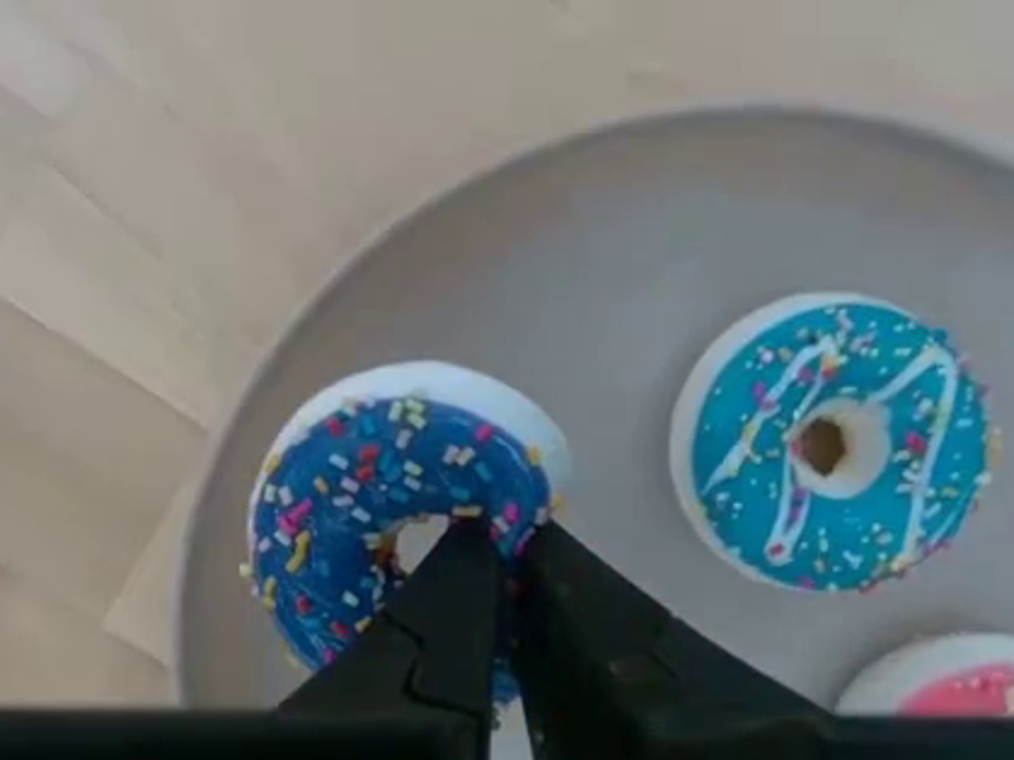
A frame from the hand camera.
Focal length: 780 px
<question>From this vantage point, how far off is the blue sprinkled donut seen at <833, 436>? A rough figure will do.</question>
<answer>13 centimeters</answer>
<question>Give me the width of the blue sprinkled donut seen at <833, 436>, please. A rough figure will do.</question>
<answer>5 centimeters</answer>
